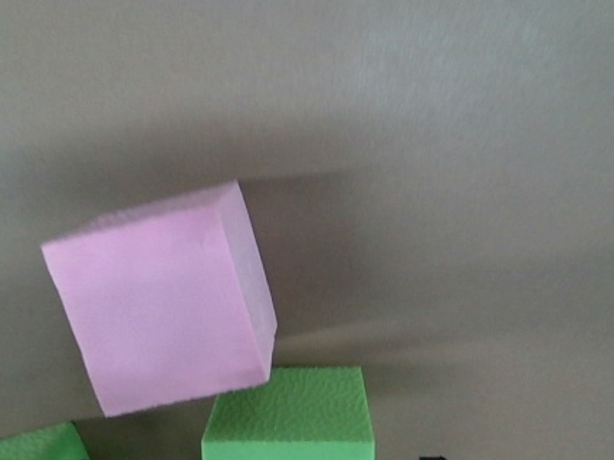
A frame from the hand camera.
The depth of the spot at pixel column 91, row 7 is 9 inches.
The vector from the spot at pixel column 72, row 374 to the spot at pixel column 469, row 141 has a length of 8 inches.
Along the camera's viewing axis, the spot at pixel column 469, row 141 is 9 inches out.
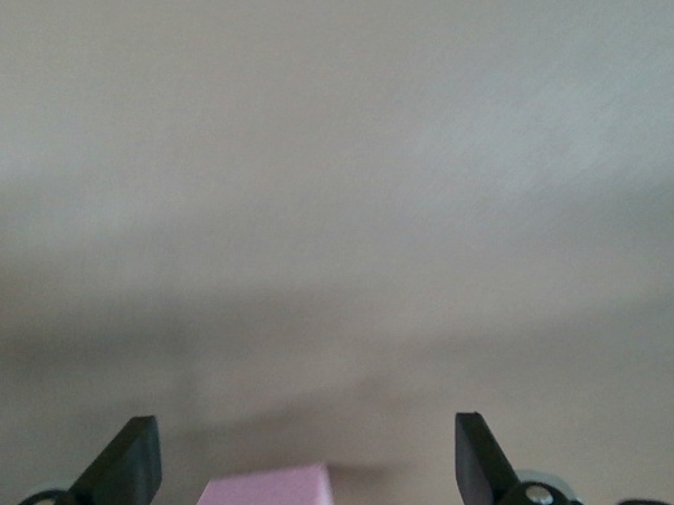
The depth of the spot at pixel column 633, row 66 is 9 inches.
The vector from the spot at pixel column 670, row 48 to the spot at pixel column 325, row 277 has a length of 8 inches.
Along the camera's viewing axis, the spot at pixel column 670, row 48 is 9 inches out.
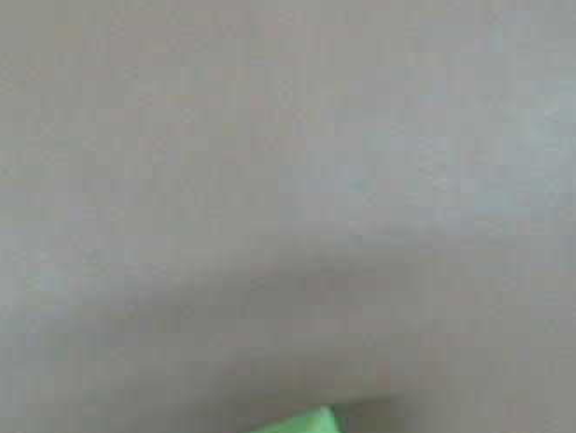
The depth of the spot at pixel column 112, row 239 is 17 inches.
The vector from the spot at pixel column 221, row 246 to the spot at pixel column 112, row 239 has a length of 3 inches.
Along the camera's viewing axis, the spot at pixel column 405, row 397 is 16 inches out.
